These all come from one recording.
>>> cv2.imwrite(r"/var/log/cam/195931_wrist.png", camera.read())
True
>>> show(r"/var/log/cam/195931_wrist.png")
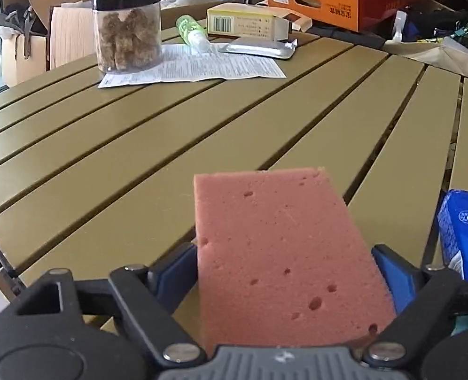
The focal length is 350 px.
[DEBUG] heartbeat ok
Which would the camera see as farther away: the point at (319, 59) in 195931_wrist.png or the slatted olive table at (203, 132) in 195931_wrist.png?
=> point at (319, 59) in 195931_wrist.png
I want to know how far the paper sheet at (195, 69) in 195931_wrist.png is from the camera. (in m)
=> 0.387
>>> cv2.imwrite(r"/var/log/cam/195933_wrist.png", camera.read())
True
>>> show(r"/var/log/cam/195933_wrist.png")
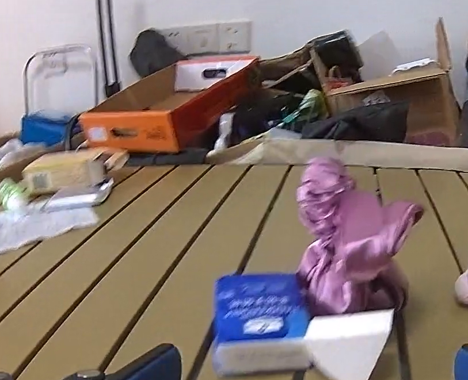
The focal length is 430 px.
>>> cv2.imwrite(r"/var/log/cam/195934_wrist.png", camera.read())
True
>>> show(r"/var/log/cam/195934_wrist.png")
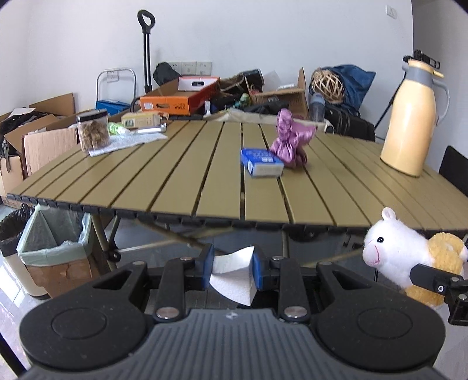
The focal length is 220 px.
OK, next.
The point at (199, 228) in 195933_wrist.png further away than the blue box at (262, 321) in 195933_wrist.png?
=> yes
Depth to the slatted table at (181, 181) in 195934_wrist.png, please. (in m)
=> 0.333
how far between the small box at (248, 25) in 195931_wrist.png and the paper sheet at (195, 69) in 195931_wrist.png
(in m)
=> 0.151
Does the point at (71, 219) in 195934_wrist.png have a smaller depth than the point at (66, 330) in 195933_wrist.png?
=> no
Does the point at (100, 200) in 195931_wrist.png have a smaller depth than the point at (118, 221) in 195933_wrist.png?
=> yes
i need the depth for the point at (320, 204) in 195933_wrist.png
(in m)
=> 0.235
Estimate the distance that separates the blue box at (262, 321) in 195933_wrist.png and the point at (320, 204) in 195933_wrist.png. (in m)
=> 0.073
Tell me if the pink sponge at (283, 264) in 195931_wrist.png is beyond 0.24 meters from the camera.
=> no
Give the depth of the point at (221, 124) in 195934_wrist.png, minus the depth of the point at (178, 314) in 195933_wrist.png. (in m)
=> 0.395
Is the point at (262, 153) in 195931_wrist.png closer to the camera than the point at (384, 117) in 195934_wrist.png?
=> yes
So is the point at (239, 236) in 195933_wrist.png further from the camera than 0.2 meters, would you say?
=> yes
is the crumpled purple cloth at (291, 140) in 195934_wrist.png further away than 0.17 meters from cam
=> yes
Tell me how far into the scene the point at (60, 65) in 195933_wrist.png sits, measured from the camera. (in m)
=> 1.274
